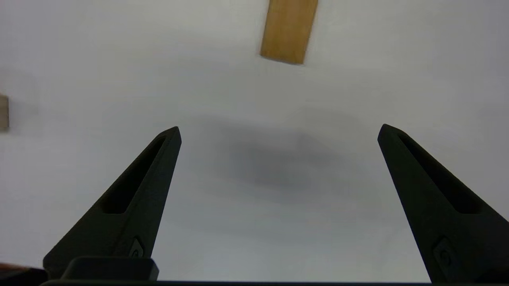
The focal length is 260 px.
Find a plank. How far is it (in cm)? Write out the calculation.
Pixel: (289, 31)
Edge pixels: (265, 24), (311, 33)
Size in pixels = √((311 − 265)² + (33 − 24)²) = 47 px
True size ≈ 3.5 cm
Depth = focal length × true size ÷ size in pixels = 260 × 3.5 ÷ 47 = 19.4 cm
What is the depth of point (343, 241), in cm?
27.6
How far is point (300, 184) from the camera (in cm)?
25.2
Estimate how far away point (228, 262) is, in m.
0.283
